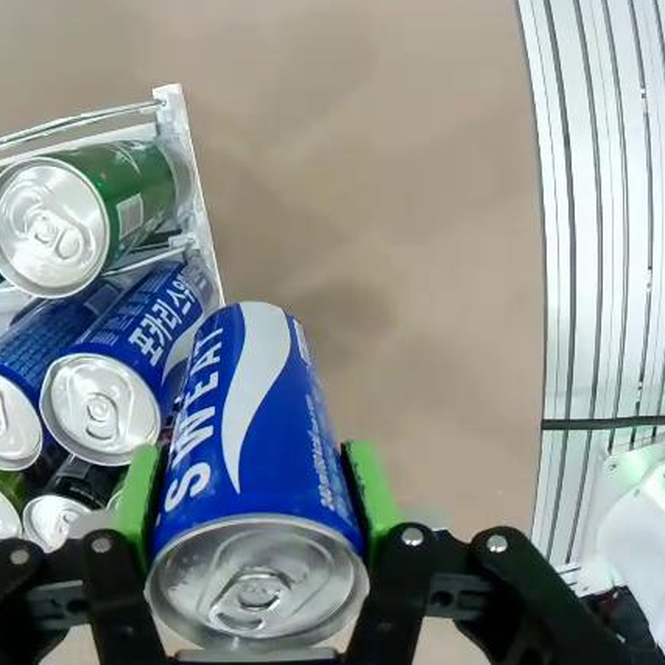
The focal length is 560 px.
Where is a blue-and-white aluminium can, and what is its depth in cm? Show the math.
Position in the image: (253, 432)
Edges: (165, 470), (347, 485)
Size in the image = √((347 - 165)² + (485 - 470)²) = 183 px
True size ≈ 4.4 cm
Distance = focal length × true size / size in the image = 560 × 4.4 / 183 = 13.5 cm
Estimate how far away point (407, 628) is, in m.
0.078
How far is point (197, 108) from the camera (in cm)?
31.0
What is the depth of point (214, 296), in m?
0.337
